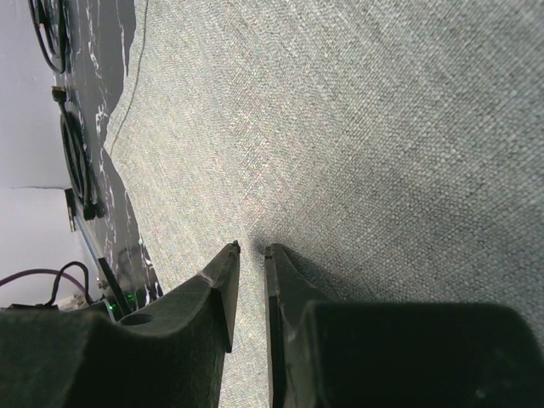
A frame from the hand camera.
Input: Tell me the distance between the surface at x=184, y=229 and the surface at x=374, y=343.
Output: About 19.7 centimeters, straight-line.
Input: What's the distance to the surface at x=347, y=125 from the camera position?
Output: Roughly 10.5 centimeters.
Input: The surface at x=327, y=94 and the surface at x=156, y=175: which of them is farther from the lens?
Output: It would be the surface at x=156, y=175.
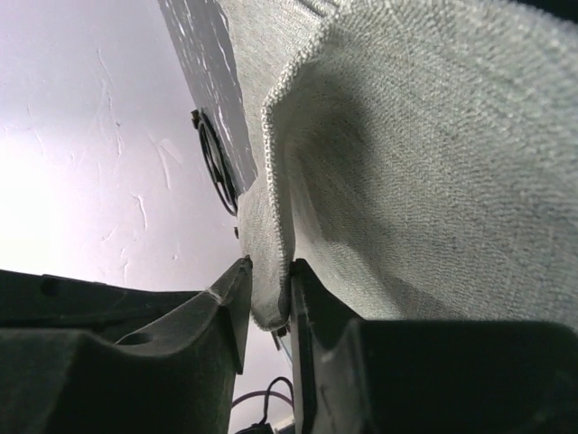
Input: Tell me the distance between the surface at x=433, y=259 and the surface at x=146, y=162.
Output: About 61.3 centimeters, straight-line.
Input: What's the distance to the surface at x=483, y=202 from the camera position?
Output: Roughly 7.8 centimeters.
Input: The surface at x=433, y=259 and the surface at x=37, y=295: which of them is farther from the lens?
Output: It would be the surface at x=37, y=295.
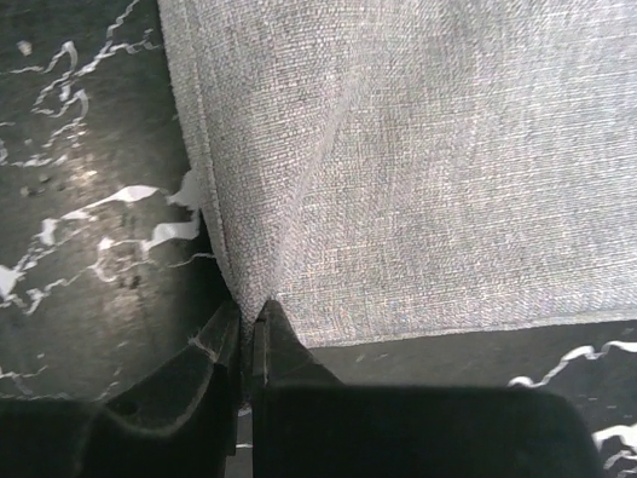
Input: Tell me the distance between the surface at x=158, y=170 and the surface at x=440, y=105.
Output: About 8.5 centimeters, straight-line.
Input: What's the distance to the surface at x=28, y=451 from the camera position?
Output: Roughly 3.0 centimeters.
